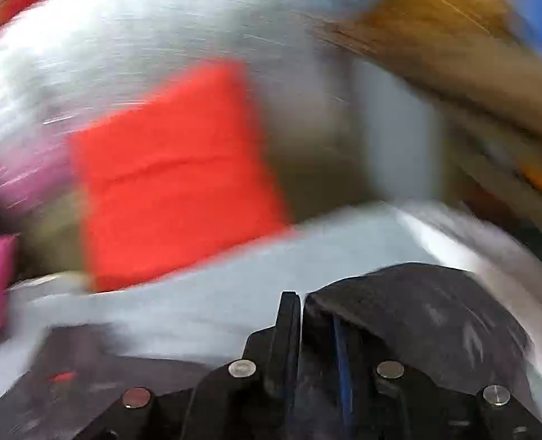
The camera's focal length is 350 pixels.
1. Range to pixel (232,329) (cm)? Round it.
It's 39 centimeters away.
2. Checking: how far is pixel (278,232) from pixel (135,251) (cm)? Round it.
I get 26 centimeters.
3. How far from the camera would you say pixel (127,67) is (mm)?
610 millimeters or so.
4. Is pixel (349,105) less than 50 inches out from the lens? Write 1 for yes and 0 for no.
1
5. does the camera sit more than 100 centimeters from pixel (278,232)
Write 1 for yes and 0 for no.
0
